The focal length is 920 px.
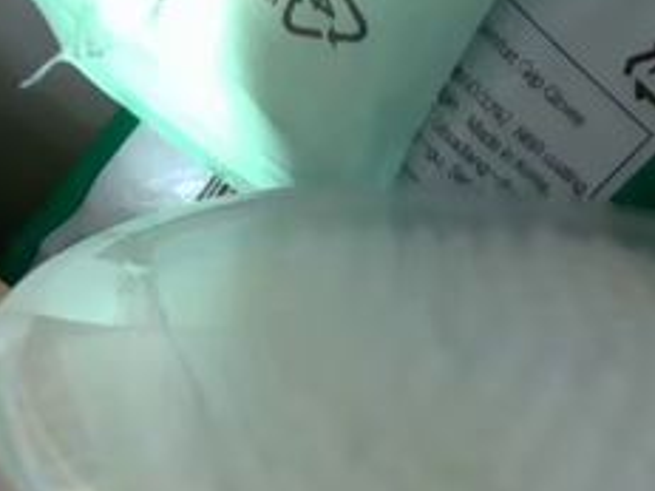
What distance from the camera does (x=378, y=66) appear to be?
0.315 ft

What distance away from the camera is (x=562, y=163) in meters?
0.103

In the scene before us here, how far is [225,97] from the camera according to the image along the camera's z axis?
0.105 metres

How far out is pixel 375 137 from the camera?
3.95 inches

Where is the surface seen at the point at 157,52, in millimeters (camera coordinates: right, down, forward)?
(-18, -21, 108)

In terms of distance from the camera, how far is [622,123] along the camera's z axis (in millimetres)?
100

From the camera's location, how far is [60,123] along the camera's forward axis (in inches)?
5.16

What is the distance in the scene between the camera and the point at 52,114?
5.17 inches

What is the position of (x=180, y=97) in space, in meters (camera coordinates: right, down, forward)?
(-0.016, -0.016, 0.109)

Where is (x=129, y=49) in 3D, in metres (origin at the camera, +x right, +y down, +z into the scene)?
(-0.022, -0.022, 0.111)

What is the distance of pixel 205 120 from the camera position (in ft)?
0.357

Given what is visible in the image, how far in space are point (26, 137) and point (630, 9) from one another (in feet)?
0.269

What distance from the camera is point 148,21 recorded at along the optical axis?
4.21 inches
